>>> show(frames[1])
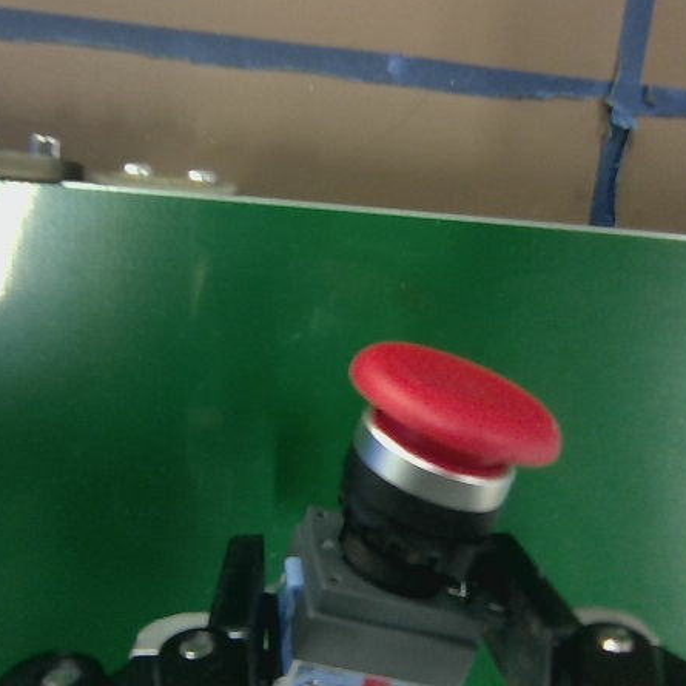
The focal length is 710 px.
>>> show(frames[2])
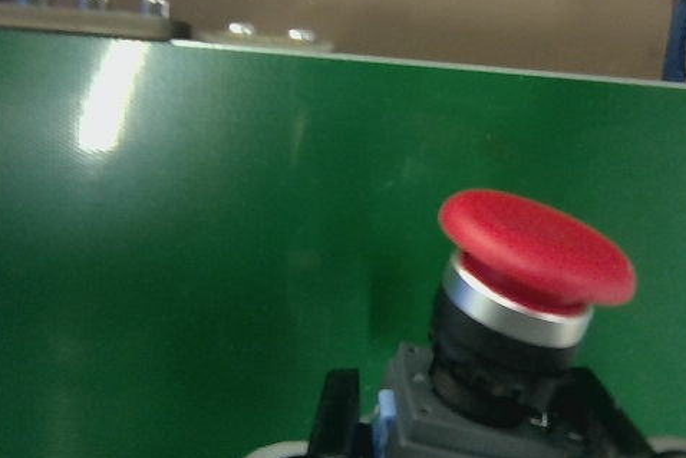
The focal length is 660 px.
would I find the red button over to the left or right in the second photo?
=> Right.
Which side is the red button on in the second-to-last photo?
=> Right.
